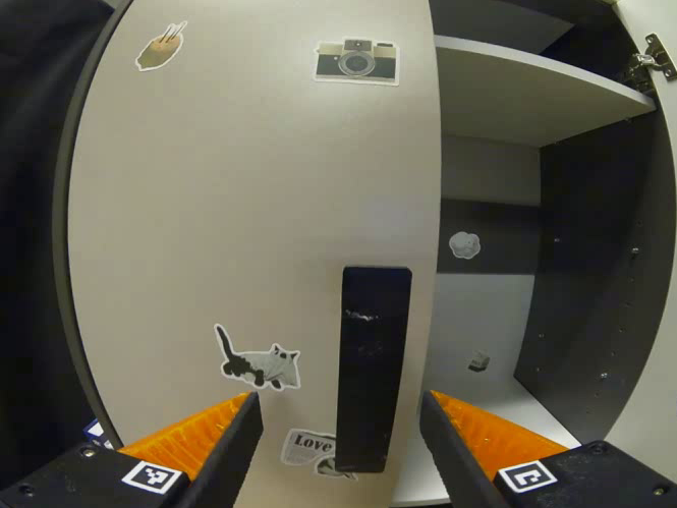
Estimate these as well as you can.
[request] Using depth, how far is the surface at (436, 483) from the black handle near (374, 369)?
[reply] My estimate is 243 mm.
[request] What depth would a depth sensor at the camera report for the surface at (70, 315)?
[reply] It's 182 mm away.
[request] Roughly how far is the surface at (196, 180) from the surface at (172, 76) in the actual scene?
[reply] Approximately 86 mm.
[request] Depth estimate for the surface at (172, 76), please.
[reply] Approximately 159 mm.
